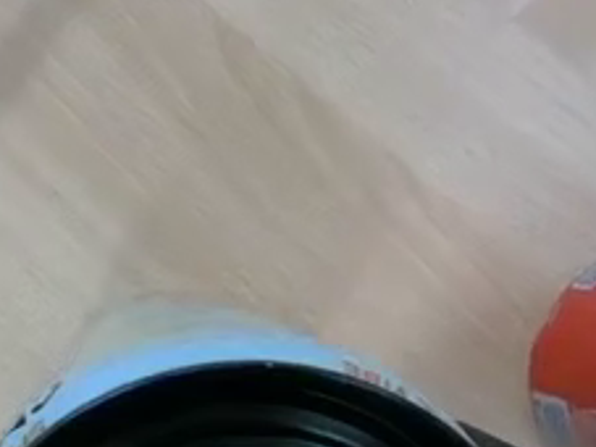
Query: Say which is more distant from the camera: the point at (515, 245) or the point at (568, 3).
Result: the point at (568, 3)
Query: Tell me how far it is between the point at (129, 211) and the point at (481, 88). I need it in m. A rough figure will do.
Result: ~0.10 metres
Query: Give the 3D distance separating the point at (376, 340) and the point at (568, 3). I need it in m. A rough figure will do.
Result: ~0.23 metres
